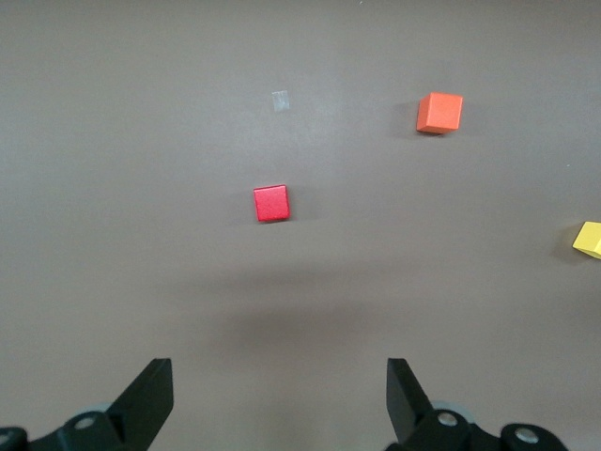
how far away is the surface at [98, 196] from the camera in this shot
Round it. The camera is 0.58 metres from the surface at [98, 196].
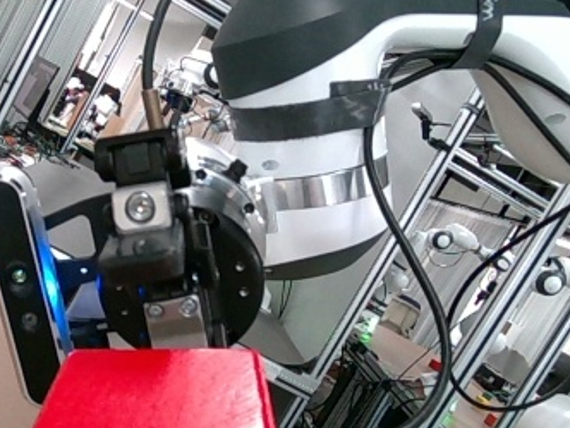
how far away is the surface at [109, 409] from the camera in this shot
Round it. The camera is 0.14 metres from the surface at [109, 409].
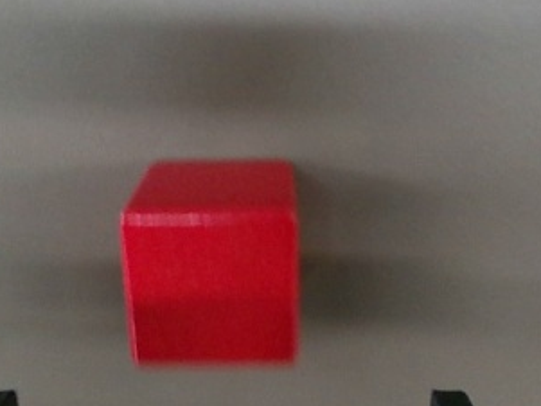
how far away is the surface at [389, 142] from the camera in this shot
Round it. The camera is 0.23 metres from the surface at [389, 142].
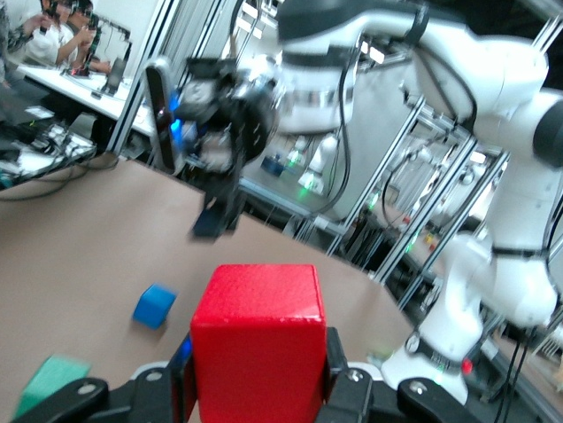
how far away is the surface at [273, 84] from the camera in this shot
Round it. The camera is 0.39 metres from the surface at [273, 84].
